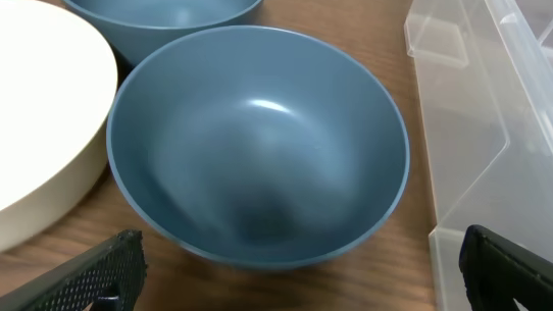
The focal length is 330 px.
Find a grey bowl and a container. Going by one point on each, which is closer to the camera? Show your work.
Grey bowl: pixel (258, 147), depth ≈ 25.2 cm
Container: pixel (512, 23), depth ≈ 16.9 cm
Comparison: 16.9 < 25.2
Answer: container
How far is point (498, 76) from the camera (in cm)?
17.3
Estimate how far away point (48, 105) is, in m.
0.24
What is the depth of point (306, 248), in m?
0.20
